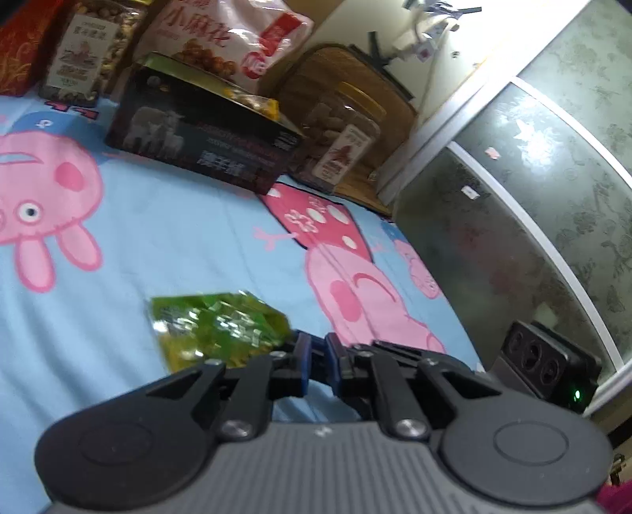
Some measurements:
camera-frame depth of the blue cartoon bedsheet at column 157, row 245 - 18 centimetres
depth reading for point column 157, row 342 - 14 centimetres
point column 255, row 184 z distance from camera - 32 centimetres
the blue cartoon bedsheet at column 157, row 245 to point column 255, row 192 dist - 17 centimetres
